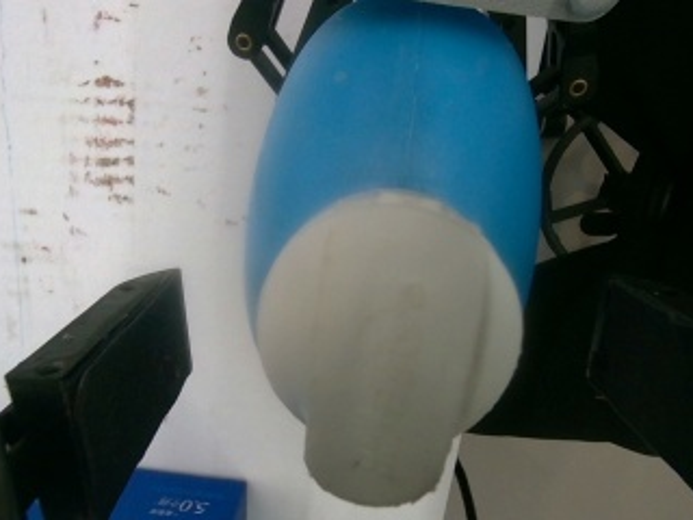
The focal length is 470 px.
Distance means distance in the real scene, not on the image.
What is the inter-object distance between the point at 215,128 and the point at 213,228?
0.201ft

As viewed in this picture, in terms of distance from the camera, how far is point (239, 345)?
0.314 meters

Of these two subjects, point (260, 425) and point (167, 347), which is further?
point (260, 425)

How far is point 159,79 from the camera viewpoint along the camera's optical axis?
278 mm

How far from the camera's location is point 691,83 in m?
0.378

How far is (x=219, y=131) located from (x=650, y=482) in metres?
1.397

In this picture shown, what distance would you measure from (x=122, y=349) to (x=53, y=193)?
0.264 metres

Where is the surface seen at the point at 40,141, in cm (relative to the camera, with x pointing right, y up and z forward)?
(-18.6, 7.2, 28.1)

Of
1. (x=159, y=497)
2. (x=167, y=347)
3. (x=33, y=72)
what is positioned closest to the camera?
(x=167, y=347)

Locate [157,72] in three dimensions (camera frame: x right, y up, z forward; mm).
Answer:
(-113, 111, 277)

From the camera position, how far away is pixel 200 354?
12.36 inches

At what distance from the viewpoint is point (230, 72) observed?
27.9 cm

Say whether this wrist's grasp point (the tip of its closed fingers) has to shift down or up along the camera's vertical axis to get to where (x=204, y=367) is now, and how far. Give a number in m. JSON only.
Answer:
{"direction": "down", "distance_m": 0.065}

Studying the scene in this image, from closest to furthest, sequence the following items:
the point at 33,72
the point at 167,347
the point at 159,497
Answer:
the point at 167,347 < the point at 33,72 < the point at 159,497

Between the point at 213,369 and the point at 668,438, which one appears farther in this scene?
the point at 213,369

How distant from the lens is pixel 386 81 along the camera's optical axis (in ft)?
0.310

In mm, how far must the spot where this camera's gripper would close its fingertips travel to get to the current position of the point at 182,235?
217

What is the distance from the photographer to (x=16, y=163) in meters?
0.283

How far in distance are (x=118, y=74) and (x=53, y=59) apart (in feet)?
0.124

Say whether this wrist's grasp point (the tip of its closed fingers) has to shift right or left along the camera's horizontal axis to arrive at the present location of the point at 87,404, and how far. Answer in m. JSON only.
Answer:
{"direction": "left", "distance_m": 0.044}

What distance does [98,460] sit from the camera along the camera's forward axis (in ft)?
0.224

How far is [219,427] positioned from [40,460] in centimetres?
28.0

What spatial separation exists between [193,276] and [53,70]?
0.480 feet

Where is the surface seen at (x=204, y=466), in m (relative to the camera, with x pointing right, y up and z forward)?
(-0.101, -0.147, 0.330)

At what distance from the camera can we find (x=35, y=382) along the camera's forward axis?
2.41 inches

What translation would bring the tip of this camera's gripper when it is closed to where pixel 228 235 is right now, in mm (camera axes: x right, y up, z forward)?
(-83, 24, 185)

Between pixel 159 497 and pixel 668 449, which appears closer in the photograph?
pixel 668 449
